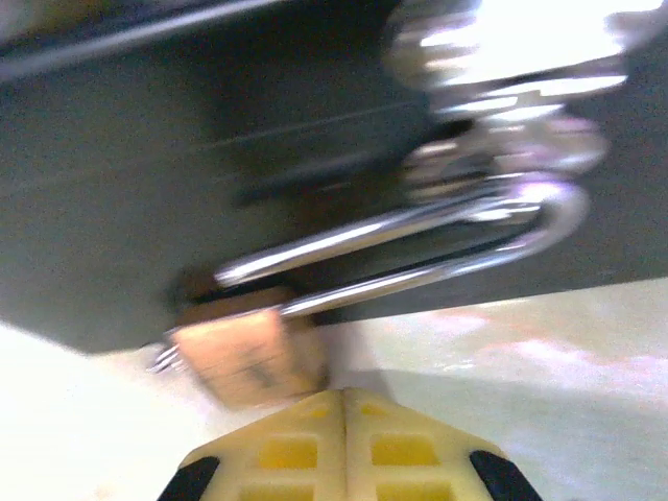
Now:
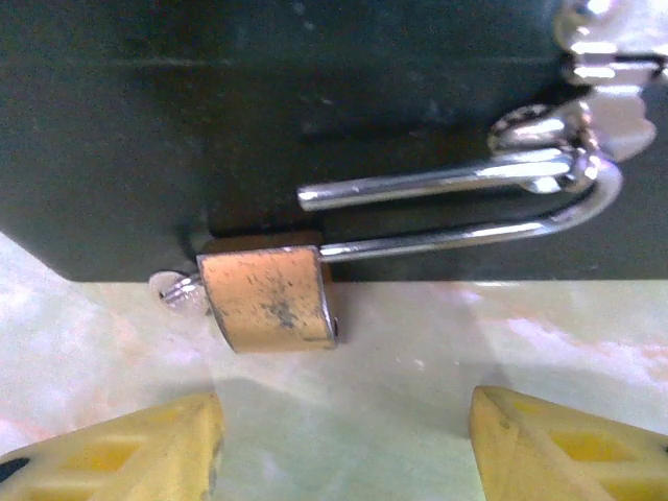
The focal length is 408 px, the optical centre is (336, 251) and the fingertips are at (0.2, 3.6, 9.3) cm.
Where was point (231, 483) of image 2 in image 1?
out of view
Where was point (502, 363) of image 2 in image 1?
[514, 395]
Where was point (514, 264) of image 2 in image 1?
[511, 283]
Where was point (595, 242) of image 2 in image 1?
[599, 248]
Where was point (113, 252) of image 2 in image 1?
[116, 324]
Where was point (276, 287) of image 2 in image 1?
[247, 351]
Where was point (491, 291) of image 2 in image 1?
[495, 313]
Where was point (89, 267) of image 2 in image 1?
[100, 341]
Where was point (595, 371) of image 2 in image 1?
[627, 393]
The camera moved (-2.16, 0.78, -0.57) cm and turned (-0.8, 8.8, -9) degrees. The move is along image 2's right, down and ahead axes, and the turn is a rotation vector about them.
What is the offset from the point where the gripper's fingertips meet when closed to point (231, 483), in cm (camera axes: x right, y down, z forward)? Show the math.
Match in image 1: out of view, so can't triangulate
Depth ~ 9.0 cm
Right of the camera = (x - centre x) * depth / focal length = (231 - 336) * 9.0 / 408 = -2.3 cm
Down from the camera = (y - centre y) * depth / focal length = (483 - 251) * 9.0 / 408 = 5.1 cm
Offset = (right, down, depth) - fingertips = (-2.3, 5.1, 9.0) - (0.2, 3.6, 9.3) = (-2.5, 1.5, -0.3) cm
Between the fingers? maybe
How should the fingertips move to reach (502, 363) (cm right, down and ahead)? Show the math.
Match in image 1: (514, 395)
Lens distortion: small
With the camera's turn undone = (514, 395) rotated by (0.8, -8.8, 9) degrees = (421, 402)
Shift in x = 421 - 502 = -81 px
Pixels from centre = 421 - 336 = 85 px
Depth = (focal length * move right - pixels from centre * move ahead) / shift = (408 * (-2.16) - 85 * (-0.57)) / (-81) = (-881.28 - (-48.45)) / (-81) = -832.83 / (-81) = 10.3 cm
Right of the camera = (x - centre x) * depth / focal length = (502 - 336) * 10.3 / 408 = 4.2 cm
Down from the camera = (y - centre y) * depth / focal length = (363 - 251) * 10.3 / 408 = 2.8 cm
Offset = (right, down, depth) - fingertips = (4.2, 2.8, 10.3) - (0.2, 3.6, 9.3) = (4.0, -0.8, 1.0) cm
Between the fingers? maybe
